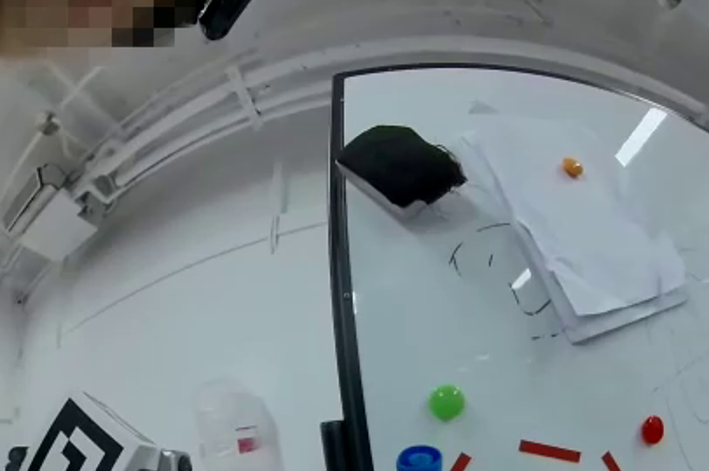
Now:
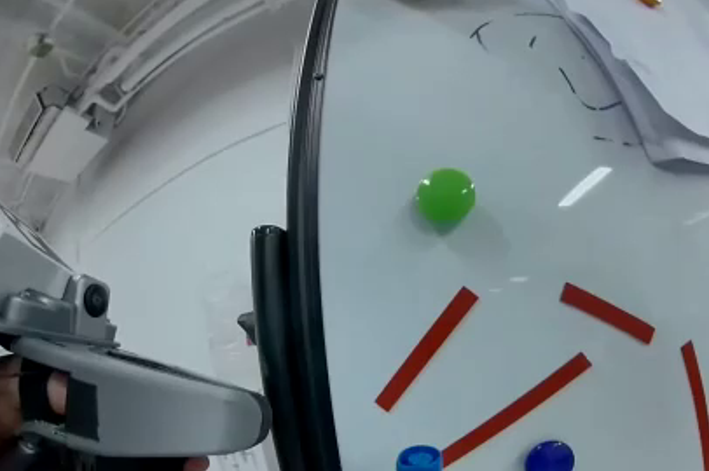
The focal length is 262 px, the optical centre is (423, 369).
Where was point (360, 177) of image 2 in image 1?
[390, 384]
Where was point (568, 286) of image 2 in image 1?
[523, 441]
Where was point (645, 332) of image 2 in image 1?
[575, 456]
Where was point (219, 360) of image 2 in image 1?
[210, 465]
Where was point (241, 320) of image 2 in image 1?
out of view
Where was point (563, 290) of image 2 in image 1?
[520, 444]
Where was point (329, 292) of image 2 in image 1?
[377, 461]
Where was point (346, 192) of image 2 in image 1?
[382, 395]
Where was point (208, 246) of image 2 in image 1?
[197, 351]
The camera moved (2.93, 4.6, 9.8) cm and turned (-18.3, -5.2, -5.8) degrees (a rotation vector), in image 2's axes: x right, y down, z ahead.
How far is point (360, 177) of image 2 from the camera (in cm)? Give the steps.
In image 1: (390, 384)
Lens distortion: too large to triangulate
Estimated depth: about 12.5 cm
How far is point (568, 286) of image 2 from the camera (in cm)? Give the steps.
In image 1: (523, 441)
Lens distortion: too large to triangulate
Estimated depth: about 12.6 cm
